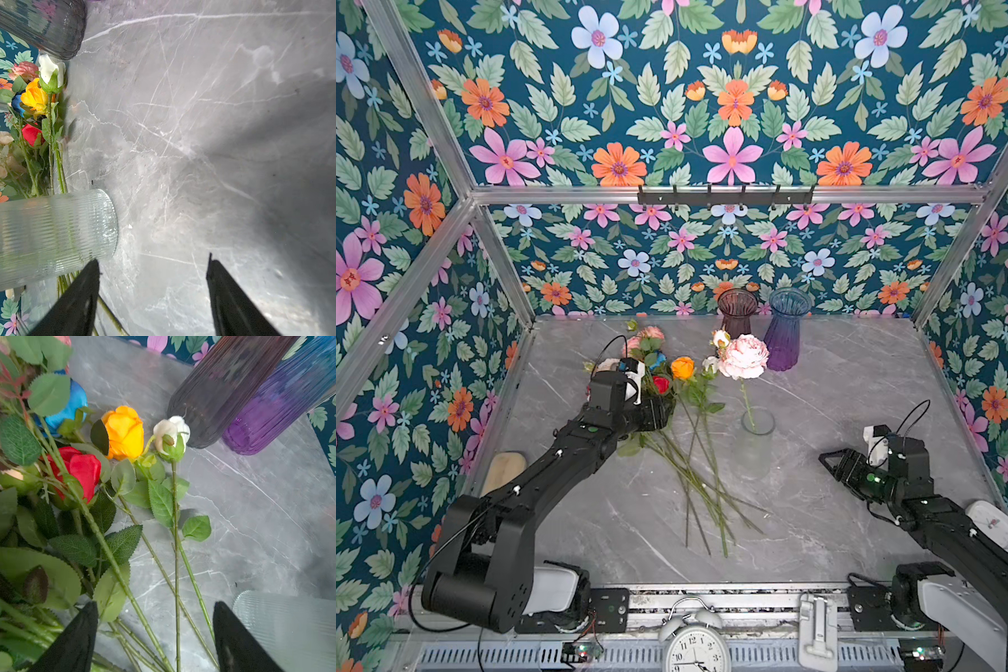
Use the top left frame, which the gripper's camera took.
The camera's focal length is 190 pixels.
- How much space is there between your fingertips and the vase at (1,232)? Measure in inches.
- 6.0 in
